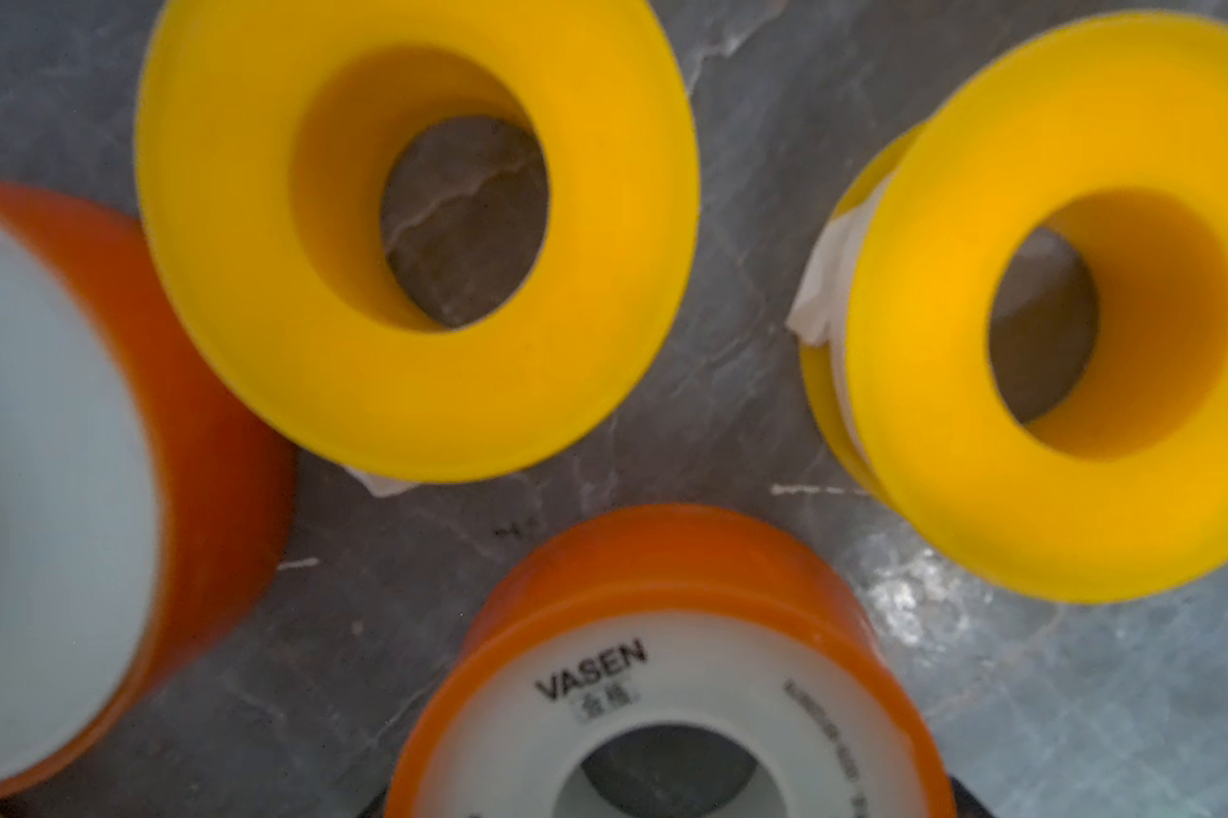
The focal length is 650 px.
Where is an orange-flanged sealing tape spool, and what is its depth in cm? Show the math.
Location: (664, 599)
Endpoints: (400, 758), (939, 758)
Size in pixels = 939 - 400 = 539 px
Physical size ≈ 6.0 cm
Depth = focal length · physical size / size in pixels = 650 · 6.0 / 539 = 7.2 cm
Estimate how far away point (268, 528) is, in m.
0.092
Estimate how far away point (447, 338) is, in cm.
6.9
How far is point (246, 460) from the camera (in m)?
0.084
